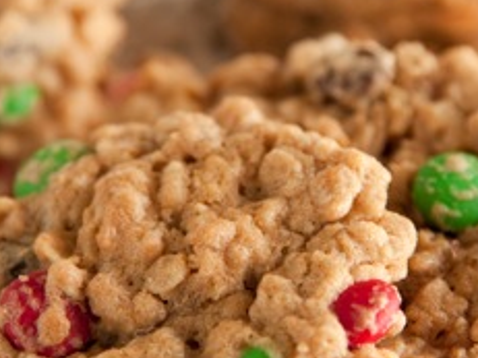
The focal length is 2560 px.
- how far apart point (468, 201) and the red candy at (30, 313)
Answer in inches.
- 2.4in
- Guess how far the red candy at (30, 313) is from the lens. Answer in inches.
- 13.0in
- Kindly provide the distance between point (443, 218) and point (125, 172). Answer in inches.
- 1.7in
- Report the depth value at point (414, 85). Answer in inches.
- 14.2in
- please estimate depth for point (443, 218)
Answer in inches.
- 13.4in
